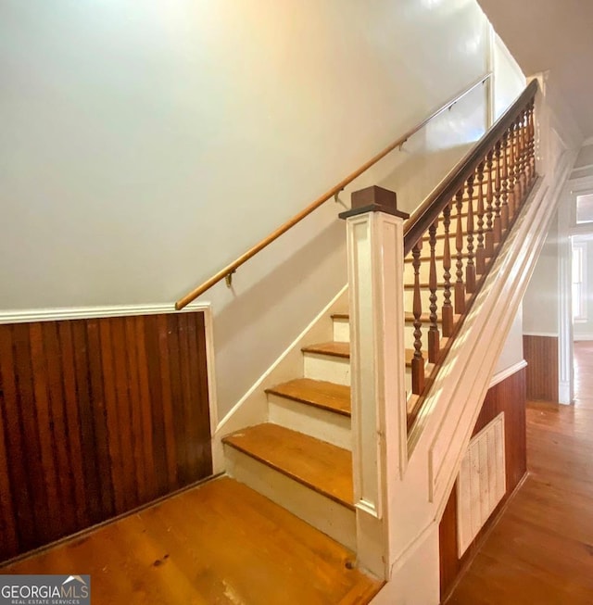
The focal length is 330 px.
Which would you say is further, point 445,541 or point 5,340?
point 445,541

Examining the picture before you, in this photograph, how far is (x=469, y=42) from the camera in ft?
10.6

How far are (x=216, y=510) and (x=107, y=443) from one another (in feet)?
1.68

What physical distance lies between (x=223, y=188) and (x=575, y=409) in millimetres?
3929

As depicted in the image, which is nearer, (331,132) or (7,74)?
(7,74)

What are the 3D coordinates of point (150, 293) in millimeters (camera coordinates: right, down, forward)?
(-614, -39, 1409)

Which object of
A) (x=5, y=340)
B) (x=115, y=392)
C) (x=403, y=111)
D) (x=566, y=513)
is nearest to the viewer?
(x=5, y=340)

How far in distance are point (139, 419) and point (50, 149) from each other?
3.47 ft

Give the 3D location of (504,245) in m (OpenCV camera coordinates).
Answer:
(1.09, -0.30, 1.75)

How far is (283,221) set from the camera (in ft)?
6.15

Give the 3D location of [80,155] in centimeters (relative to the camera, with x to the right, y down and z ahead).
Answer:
(-80, -54, 124)

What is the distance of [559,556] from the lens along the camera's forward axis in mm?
1562

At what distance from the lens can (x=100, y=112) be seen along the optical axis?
128cm

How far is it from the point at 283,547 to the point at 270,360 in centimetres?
87

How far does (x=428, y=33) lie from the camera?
2775mm

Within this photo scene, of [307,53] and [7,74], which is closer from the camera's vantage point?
[7,74]

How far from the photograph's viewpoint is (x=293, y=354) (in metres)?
1.94

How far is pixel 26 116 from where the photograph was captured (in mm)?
1127

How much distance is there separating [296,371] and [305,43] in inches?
75.7

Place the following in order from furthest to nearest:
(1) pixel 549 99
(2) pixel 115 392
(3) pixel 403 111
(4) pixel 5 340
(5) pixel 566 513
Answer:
1. (3) pixel 403 111
2. (1) pixel 549 99
3. (5) pixel 566 513
4. (2) pixel 115 392
5. (4) pixel 5 340

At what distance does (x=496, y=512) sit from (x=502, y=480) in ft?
0.57

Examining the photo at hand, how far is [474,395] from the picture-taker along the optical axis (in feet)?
4.68

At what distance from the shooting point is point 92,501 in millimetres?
1276
